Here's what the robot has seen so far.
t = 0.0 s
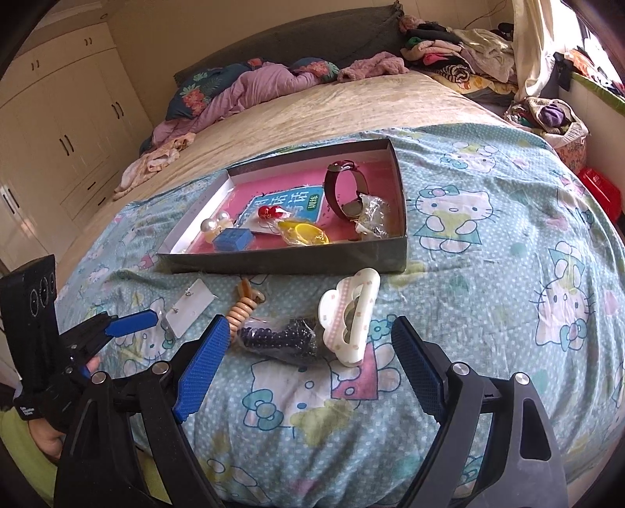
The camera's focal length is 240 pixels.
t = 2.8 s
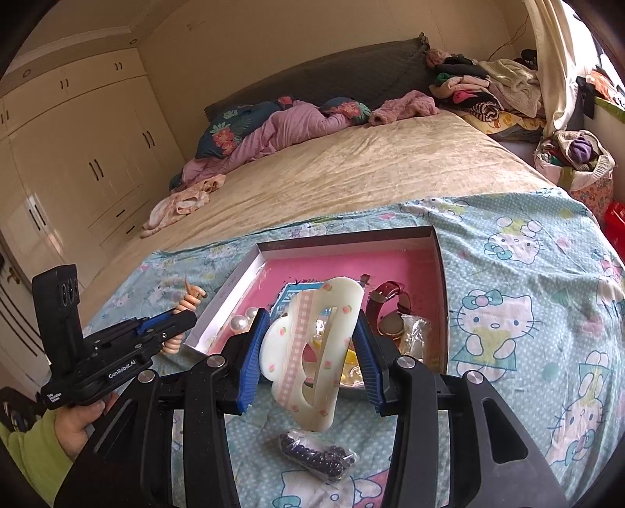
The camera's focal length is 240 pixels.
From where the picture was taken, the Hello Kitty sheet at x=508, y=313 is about 18.6 centimetres away.
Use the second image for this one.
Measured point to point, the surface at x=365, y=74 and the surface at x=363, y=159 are 132.2 centimetres apart.
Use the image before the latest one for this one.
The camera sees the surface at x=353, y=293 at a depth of 18.1 centimetres.
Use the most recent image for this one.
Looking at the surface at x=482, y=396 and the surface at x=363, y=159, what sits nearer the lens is the surface at x=482, y=396.
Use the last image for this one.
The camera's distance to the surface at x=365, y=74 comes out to 143.4 centimetres.
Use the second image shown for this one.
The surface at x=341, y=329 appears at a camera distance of 9.7 centimetres.
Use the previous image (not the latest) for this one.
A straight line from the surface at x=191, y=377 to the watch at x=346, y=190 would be 28.2 centimetres long.
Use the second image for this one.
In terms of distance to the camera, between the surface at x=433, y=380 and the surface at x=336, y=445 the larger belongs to the surface at x=336, y=445.
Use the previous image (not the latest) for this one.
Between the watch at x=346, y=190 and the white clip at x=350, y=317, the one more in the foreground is the white clip.
